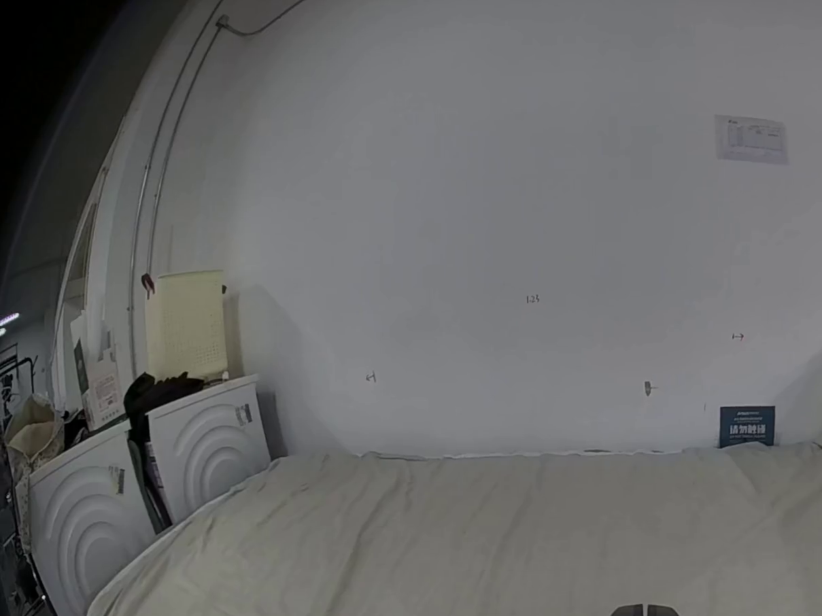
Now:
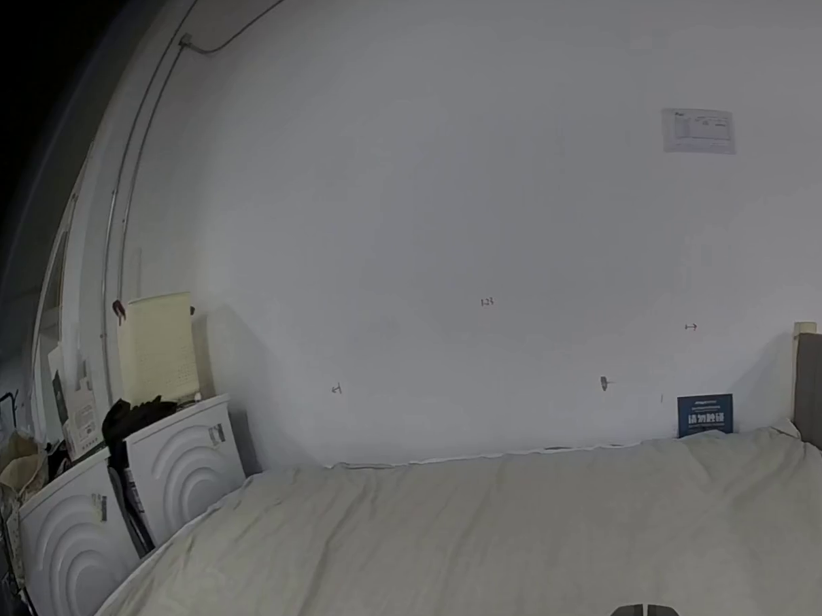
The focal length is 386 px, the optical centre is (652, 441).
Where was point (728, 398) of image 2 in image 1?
[770, 410]
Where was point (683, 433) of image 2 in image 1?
[724, 443]
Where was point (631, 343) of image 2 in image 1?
[678, 350]
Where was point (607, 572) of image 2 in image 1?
[659, 583]
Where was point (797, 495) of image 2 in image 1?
out of view
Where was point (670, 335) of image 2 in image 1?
[717, 344]
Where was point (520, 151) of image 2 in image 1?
[573, 149]
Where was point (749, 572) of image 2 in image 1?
[802, 589]
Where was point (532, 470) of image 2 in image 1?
[573, 472]
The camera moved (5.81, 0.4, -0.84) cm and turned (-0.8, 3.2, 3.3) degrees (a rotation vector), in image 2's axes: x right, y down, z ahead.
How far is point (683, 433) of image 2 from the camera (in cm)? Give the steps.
Match in image 1: (724, 443)
Lens distortion: small
With the camera's turn undone = (724, 443) rotated by (0.8, -3.2, -3.3) degrees = (702, 434)
Disparity in x = 702 - 683 = 19 px
Pixels from centre = 702 - 652 = 50 px
Depth = (focal length · move right - pixels from centre · move ahead) / disparity = (386 · 5.81 - 50 · (-0.84)) / 19 = (2242.66 - (-42)) / 19 = 2284.66 / 19 = 120.2 cm
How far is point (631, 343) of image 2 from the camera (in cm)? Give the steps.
Match in image 1: (678, 350)
Lens distortion: small
With the camera's turn undone = (678, 350) rotated by (0.8, -3.2, -3.3) degrees = (651, 344)
Disparity in x = 651 - 631 = 20 px
Pixels from centre = 651 - 652 = -1 px
Depth = (focal length · move right - pixels from centre · move ahead) / disparity = (386 · 5.81 - (-1) · (-0.84)) / 20 = (2242.66 - 0.84) / 20 = 2241.82 / 20 = 112.1 cm
